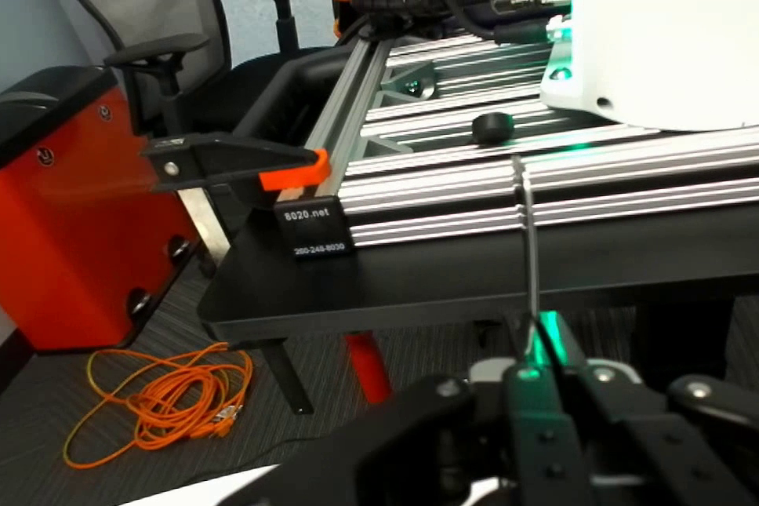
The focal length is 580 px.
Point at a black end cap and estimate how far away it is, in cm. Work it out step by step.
Location: (314, 228)
Opposite edges: (283, 233), (347, 223)
Size in pixels = sqrt((347 - 283)^2 + (233 - 223)^2) = 65 px
Real size: about 3.8 cm
Depth = focal length * real size / size in pixels = 580 * 3.8 / 65 = 33.9 cm
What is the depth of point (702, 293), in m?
0.271
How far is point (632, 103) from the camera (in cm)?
30.8
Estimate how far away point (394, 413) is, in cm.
11.2
